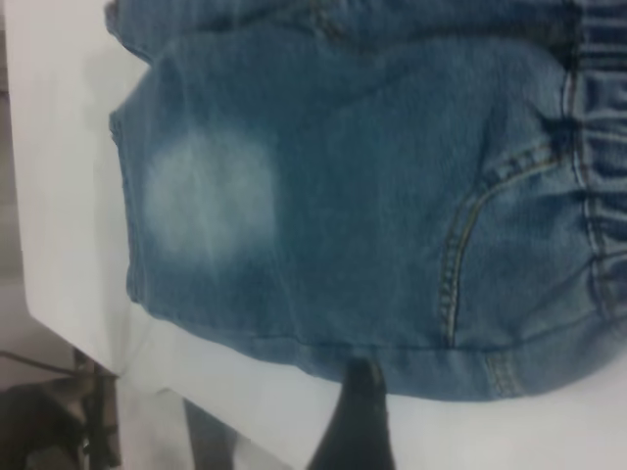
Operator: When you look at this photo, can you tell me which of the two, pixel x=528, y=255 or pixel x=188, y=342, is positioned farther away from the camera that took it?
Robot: Pixel x=188, y=342
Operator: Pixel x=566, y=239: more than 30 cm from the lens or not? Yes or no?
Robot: No
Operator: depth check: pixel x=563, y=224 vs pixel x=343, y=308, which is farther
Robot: Pixel x=343, y=308
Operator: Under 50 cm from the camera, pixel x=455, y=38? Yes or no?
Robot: Yes
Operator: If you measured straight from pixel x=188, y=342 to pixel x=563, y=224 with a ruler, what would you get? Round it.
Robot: 36 cm
